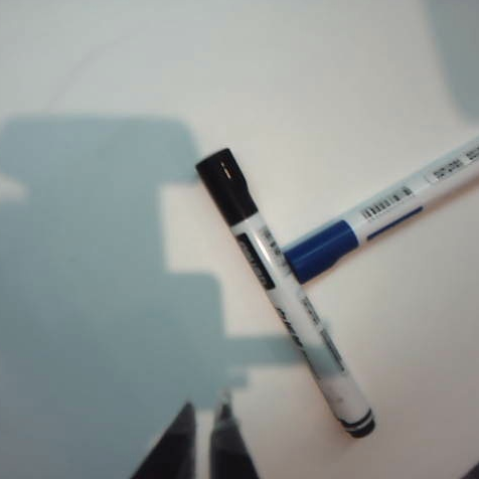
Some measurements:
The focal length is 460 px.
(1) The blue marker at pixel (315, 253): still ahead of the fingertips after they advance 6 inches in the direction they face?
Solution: No.
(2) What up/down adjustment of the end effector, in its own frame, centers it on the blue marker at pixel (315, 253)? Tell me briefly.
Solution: It's 0.9 inches down in the gripper's frame.
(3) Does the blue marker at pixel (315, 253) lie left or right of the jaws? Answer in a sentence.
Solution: Aligning the TCP with the blue marker at pixel (315, 253) requires a shift to the right.
